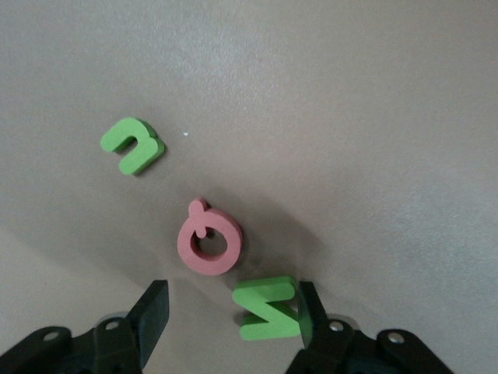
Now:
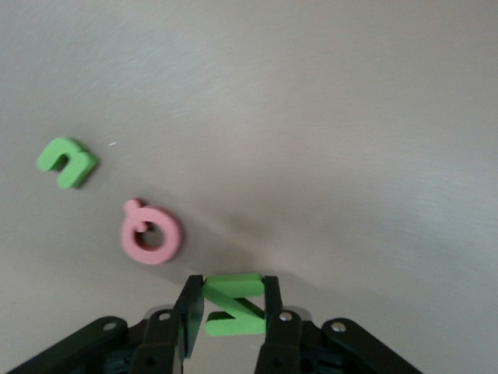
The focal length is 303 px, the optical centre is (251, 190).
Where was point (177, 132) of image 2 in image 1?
[260, 133]
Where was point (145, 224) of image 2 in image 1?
[206, 229]
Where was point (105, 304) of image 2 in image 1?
hidden
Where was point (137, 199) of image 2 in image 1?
[202, 199]
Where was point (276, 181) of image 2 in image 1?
[362, 207]
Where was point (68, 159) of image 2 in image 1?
[134, 142]
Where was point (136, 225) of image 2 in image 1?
[197, 229]
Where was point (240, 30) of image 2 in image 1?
[356, 30]
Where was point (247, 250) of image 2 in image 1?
[312, 277]
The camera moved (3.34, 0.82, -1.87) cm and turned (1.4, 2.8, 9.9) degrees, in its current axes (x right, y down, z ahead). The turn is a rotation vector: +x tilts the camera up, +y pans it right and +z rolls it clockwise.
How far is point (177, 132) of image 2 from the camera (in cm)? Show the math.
Match in image 1: (260, 133)
Lens distortion: small
With the camera's turn undone = (260, 133) rotated by (-1.4, -2.8, -9.9) degrees = (236, 141)
Parallax in x = 236 - 177 = 59 px
Pixels from centre = 236 - 251 = -15 px
Depth = (focal length * move right - pixels from centre * move ahead) / parallax = (303 * 3.34 - (-15) * (-1.87)) / 59 = (1012.02 - 28.05) / 59 = 983.97 / 59 = 16.7 cm
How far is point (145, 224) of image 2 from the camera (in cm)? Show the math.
Match in image 1: (206, 229)
Lens distortion: small
With the camera's turn undone = (206, 229) rotated by (-1.4, -2.8, -9.9) degrees = (199, 245)
Parallax in x = 199 - 145 = 54 px
Pixels from centre = 199 - 251 = -52 px
Depth = (focal length * move right - pixels from centre * move ahead) / parallax = (303 * 3.34 - (-52) * (-1.87)) / 54 = (1012.02 - 97.24) / 54 = 914.78 / 54 = 16.9 cm
